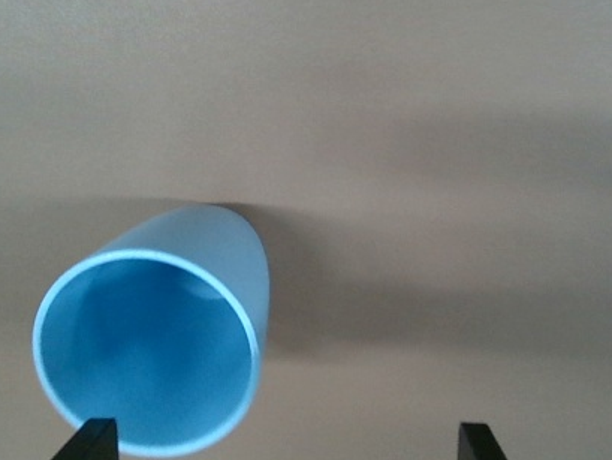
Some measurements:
tcp to the cup along the approach axis, how far
[a] 6.3 cm [b] 10.4 cm
[b] 10.4 cm

Follow the gripper's pointing line: does it get within 5 cm of the cup?
[a] Yes [b] No
[b] No

